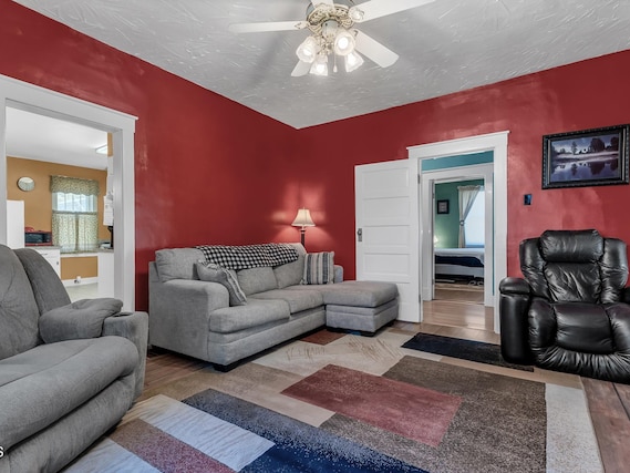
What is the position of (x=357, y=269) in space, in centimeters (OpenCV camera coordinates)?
(56, 44, 468)

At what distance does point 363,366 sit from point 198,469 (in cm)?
157

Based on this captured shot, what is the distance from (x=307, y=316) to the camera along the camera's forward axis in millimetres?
3508

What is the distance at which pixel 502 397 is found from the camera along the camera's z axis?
230cm

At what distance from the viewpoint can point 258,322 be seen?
2.82 metres

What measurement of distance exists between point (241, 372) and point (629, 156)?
12.4ft

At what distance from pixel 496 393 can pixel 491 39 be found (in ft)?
8.85

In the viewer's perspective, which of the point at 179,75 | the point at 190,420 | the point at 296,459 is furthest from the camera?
the point at 179,75

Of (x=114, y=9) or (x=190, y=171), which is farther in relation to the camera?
(x=190, y=171)

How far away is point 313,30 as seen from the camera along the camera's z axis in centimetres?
221

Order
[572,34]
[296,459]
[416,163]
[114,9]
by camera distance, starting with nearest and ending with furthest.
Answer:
[296,459]
[114,9]
[572,34]
[416,163]

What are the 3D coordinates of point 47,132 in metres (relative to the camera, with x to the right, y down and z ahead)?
(-3.99, -1.55, 4.99)

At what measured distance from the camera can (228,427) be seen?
6.16 ft

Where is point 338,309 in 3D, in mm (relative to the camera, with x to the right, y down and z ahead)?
(245, 788, 3761)

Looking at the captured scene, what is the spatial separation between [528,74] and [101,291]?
5073 mm

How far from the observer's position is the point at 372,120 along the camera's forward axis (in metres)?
4.54

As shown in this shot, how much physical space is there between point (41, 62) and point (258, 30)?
1654mm

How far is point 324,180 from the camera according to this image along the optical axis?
4.96 meters

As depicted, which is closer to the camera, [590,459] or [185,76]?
[590,459]

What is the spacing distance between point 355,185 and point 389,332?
6.38ft

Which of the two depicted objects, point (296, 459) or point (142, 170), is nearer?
point (296, 459)

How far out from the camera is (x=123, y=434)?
5.82 ft

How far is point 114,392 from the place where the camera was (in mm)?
1743
